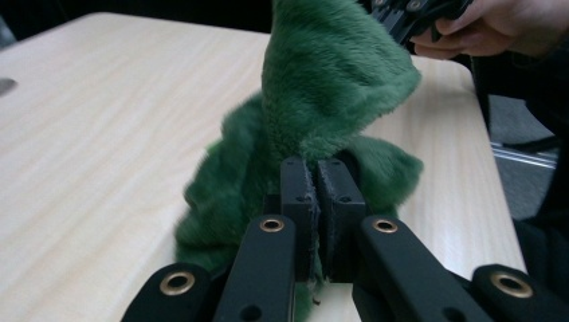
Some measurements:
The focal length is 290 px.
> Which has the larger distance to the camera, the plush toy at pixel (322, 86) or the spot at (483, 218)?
the spot at (483, 218)
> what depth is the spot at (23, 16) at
63.6 in
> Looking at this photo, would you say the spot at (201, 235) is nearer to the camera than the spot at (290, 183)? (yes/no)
no
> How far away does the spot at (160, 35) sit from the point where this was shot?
16.9 in
